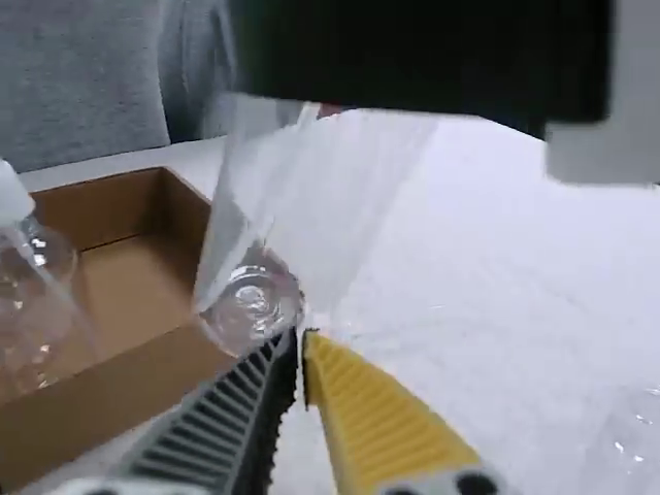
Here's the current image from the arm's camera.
Q1. 240 mm: is the spot at pixel (77,137) farther than that from the camera? True or false?
A1. True.

Q2. Work out how far the spot at pixel (650,408) is from the camera's viewpoint. Measure in mm.
A2. 271

Q3. What is the depth value of the spot at pixel (581,246)? Measure in mm.
A3. 406

Q4. depth of the spot at pixel (187,87)
Measure in mm.
A4. 486

Q5. Is the spot at pixel (56,287) at less than 300 mm from the camera? True or false?
A5. True.

Q6. So how far away from us is the spot at pixel (261,459) in this picture? Measure in mm.
A6. 91

